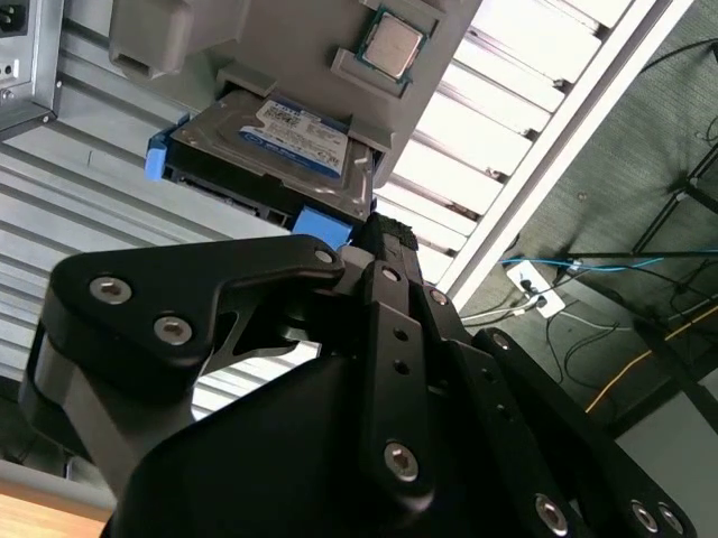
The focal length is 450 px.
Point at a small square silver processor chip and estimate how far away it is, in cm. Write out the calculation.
Location: (393, 45)
Edge pixels: (370, 33), (413, 58)
Span in pixels = sqrt((413 - 370)^2 + (58 - 33)^2) = 50 px
Real span: about 3.3 cm
Depth = focal length * real span / span in pixels = 450 * 3.3 / 50 = 29.7 cm
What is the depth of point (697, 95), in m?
1.093
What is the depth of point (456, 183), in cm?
37.0
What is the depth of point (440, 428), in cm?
8.4
